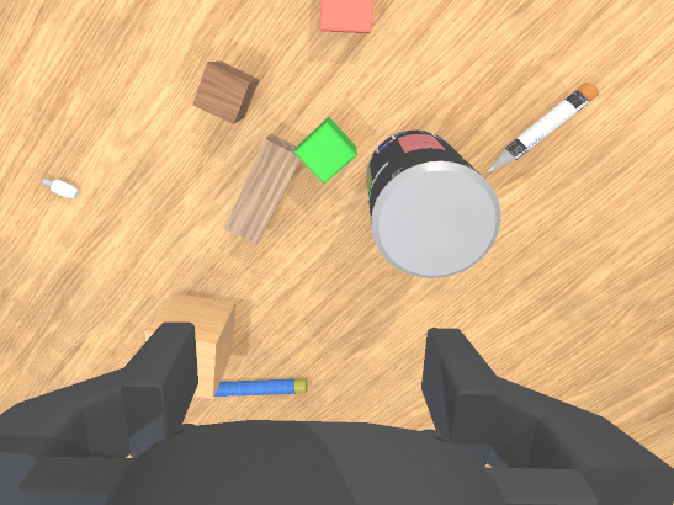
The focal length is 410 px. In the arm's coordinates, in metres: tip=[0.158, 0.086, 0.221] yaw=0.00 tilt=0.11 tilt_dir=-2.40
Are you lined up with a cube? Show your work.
Cube: at (327, 150)
Going straight down, the gripper lands at: (338, 161)
Offset right in the image: about -0.009 m
Offset up in the image: about 0.007 m
Image right, in the arm's axes = (cos(yaw), sin(yaw)) = (cos(0.00), sin(0.00)) = (1.000, 0.000)
Image up, in the arm's axes = (-sin(yaw), cos(yaw)) = (0.000, 1.000)
Move = offset right * image right + offset up * image up = -0.009 * (1.000, 0.000) + 0.007 * (0.000, 1.000) = (-0.009, 0.007) m
Goal = tip + move = (0.158, 0.086) + (-0.009, 0.007) = (0.149, 0.093) m
Length of the move = sqrt((-0.009)^2 + 0.007^2) = 0.011 m
Lined up (within 0.02 m)? 0.011 < 0.02, so yes
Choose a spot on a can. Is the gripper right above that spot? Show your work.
Can: at (429, 206)
Going straight down, the gripper lands at: (338, 161)
Offset right in the image: about 0.055 m
Offset up in the image: about -0.005 m
Image right, in the arm's axes = (cos(yaw), sin(yaw)) = (cos(0.00), sin(0.00)) = (1.000, 0.000)
Image up, in the arm's axes = (-sin(yaw), cos(yaw)) = (0.000, 1.000)
Move = offset right * image right + offset up * image up = 0.055 * (1.000, 0.000) + (-0.005) * (0.000, 1.000) = (0.055, -0.005) m
Goal = tip + move = (0.158, 0.086) + (0.055, -0.005) = (0.213, 0.081) m
Length of the move = sqrt(0.055^2 + (-0.005)^2) = 0.055 m
Lined up (within 0.02 m)? 0.055 >= 0.02, so no
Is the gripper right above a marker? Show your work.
Marker: at (547, 125)
Going straight down, the gripper lands at: (338, 161)
Offset right in the image: about 0.153 m
Offset up in the image: about 0.029 m
Image right, in the arm's axes = (cos(yaw), sin(yaw)) = (cos(0.00), sin(0.00)) = (1.000, 0.000)
Image up, in the arm's axes = (-sin(yaw), cos(yaw)) = (0.000, 1.000)
Move = offset right * image right + offset up * image up = 0.153 * (1.000, 0.000) + 0.029 * (0.000, 1.000) = (0.153, 0.029) m
Goal = tip + move = (0.158, 0.086) + (0.153, 0.029) = (0.311, 0.115) m
Length of the move = sqrt(0.153^2 + 0.029^2) = 0.156 m
Lined up (within 0.02 m)? 0.156 >= 0.02, so no
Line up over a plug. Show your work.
Plug: at (62, 187)
Going straight down, the gripper lands at: (338, 161)
Offset right in the image: about -0.243 m
Offset up in the image: about -0.041 m
Image right, in the arm's axes = (cos(yaw), sin(yaw)) = (cos(0.00), sin(0.00)) = (1.000, 0.000)
Image up, in the arm's axes = (-sin(yaw), cos(yaw)) = (0.000, 1.000)
Move = offset right * image right + offset up * image up = -0.243 * (1.000, 0.000) + (-0.041) * (0.000, 1.000) = (-0.243, -0.041) m
Goal = tip + move = (0.158, 0.086) + (-0.243, -0.041) = (-0.085, 0.045) m
Length of the move = sqrt((-0.243)^2 + (-0.041)^2) = 0.246 m
Already lined up (within 0.02 m)? 0.246 >= 0.02, so no
